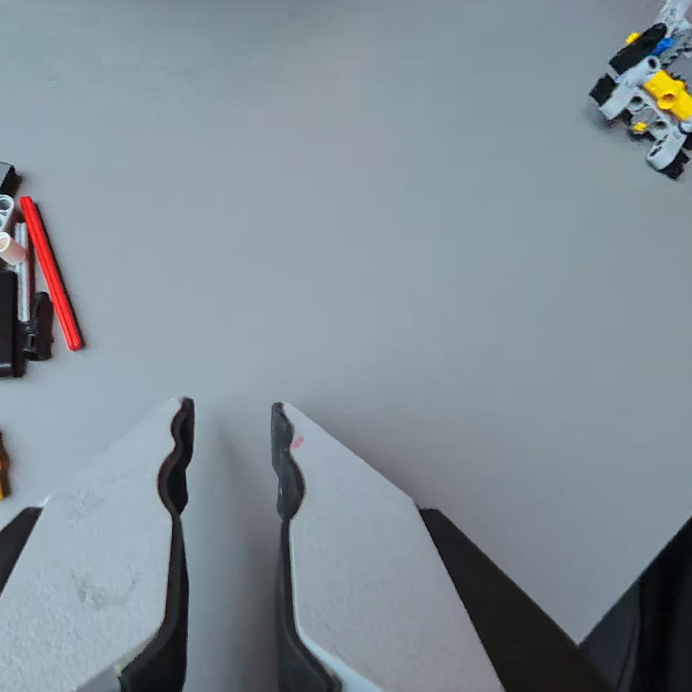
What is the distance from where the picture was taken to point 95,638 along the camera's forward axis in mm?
59

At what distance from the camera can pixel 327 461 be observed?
10.6 cm

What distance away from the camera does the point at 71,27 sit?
0.234 meters

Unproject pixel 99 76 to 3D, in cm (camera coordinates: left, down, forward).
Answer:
(10.3, -10.6, 22.6)

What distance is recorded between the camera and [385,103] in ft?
0.890

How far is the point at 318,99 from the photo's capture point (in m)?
0.260

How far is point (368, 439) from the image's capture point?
0.188m

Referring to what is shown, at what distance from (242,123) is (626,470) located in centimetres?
20.2

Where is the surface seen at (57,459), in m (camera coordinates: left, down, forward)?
(0.091, 0.035, 0.148)

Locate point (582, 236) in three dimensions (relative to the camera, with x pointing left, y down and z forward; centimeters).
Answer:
(-9.5, -4.0, 26.8)

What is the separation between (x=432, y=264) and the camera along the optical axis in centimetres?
23.5

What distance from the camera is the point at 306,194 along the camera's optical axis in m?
0.232

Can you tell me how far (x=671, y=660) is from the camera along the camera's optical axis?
10.80 inches
